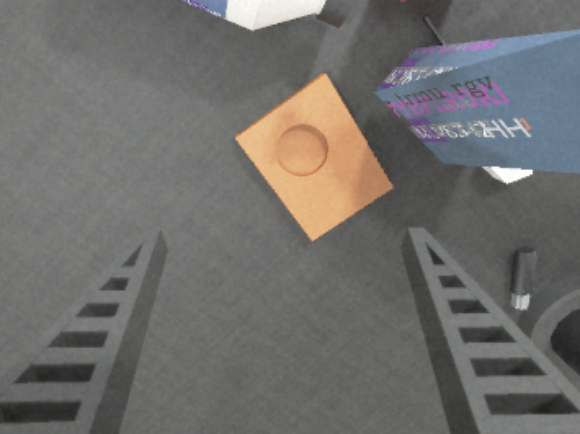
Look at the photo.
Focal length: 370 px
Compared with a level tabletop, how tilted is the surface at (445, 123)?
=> 76 degrees
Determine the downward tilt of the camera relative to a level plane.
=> 67 degrees
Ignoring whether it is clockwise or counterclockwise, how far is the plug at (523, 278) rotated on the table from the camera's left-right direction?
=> 82 degrees
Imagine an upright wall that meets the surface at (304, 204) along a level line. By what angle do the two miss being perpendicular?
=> 0 degrees
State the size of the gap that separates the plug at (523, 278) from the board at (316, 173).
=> 5 inches
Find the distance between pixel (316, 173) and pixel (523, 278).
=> 8 inches
